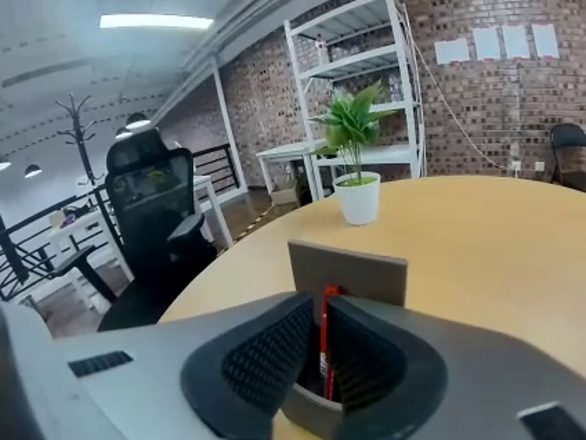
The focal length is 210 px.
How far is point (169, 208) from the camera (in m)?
0.864
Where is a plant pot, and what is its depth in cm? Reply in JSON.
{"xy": [357, 197], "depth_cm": 43.1}
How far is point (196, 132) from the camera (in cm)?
401.3
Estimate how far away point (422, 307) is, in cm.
21.5
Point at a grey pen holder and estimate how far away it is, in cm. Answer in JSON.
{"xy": [348, 271], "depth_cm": 11.4}
